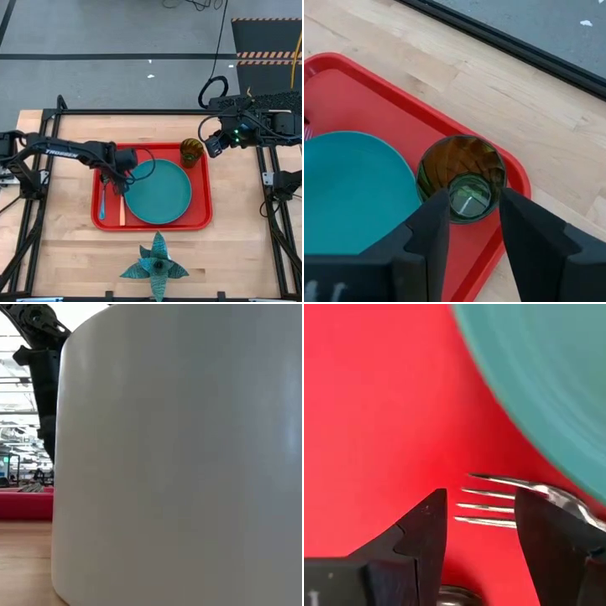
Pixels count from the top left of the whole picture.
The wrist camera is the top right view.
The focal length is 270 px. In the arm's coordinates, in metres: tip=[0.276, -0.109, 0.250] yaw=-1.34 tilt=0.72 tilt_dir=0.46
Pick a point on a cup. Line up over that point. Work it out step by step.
Cup: at (462, 178)
Going straight down, the gripper lands at: (495, 233)
Gap right in the image ≈ -0.036 m
Gap up in the image ≈ 0.068 m
Image right, in the arm's axes = (cos(yaw), sin(yaw)) = (cos(-1.34), sin(-1.34)) = (0.229, -0.973)
Image up, in the arm's axes = (-sin(yaw), cos(yaw)) = (0.973, 0.229)
Move = gap right × image right + gap up × image up = -0.036 × (0.229, -0.973) + 0.068 × (0.973, 0.229) = (0.058, 0.051) m
Target = tip + move = (0.276, -0.109) + (0.058, 0.051) = (0.334, -0.058) m
Length of the move = √(0.058² + 0.051²) = 0.077 m
Lined up already (within 0.02 m)? 0.077 ≥ 0.02, so no
